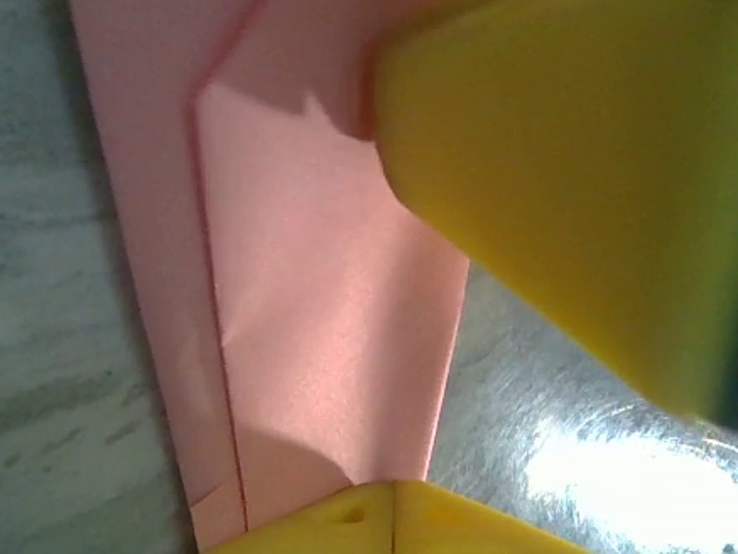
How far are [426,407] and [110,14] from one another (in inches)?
2.50

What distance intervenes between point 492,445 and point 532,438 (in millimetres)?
13

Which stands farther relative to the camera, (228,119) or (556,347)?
(556,347)

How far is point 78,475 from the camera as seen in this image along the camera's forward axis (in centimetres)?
6.4

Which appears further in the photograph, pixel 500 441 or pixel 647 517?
pixel 647 517

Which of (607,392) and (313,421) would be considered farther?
(607,392)

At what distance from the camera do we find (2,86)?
53 mm

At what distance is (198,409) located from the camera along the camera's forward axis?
0.070 metres

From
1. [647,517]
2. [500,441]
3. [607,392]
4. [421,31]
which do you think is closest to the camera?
[421,31]

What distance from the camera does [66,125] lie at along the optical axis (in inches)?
2.23

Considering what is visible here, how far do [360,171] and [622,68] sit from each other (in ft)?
0.117

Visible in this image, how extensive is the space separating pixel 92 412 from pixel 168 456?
0.034 feet

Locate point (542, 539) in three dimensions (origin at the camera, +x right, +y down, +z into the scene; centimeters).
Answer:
(1.9, 2.9, 7.2)

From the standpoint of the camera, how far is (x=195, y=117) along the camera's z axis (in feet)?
0.203

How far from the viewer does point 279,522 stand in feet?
0.255

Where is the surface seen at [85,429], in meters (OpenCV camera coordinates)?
(-0.027, 0.015, 0.063)

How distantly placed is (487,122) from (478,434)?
0.222ft

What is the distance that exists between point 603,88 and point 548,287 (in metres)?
0.018

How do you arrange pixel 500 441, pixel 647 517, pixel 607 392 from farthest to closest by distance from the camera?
1. pixel 647 517
2. pixel 607 392
3. pixel 500 441

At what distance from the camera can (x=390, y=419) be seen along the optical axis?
0.089 metres

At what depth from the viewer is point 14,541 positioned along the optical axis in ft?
0.198

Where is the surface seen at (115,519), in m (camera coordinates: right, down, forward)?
(-0.026, 0.024, 0.067)

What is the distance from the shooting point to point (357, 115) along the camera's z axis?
73mm
